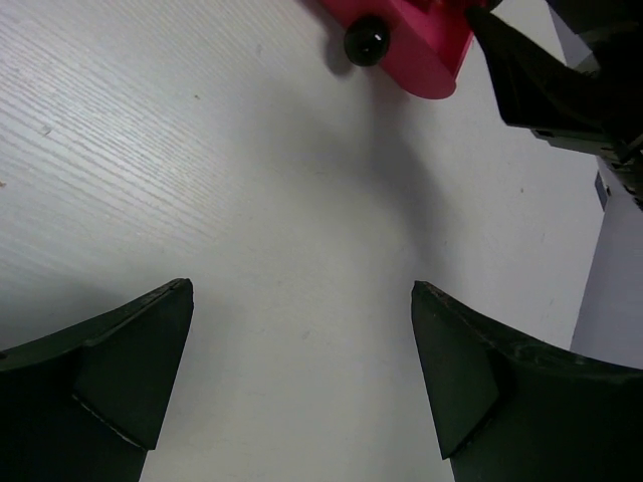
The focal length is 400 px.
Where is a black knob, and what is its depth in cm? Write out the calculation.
Position in the image: (367, 39)
Edges: (346, 52), (389, 30)
Apparent span = sqrt((389 - 346)^2 + (52 - 30)^2) = 48 px
Real span: about 3.0 cm
Distance = focal length * real span / apparent span = 400 * 3.0 / 48 = 25.0 cm
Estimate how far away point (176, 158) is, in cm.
21.1
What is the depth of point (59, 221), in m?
0.179
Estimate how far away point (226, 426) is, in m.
0.249
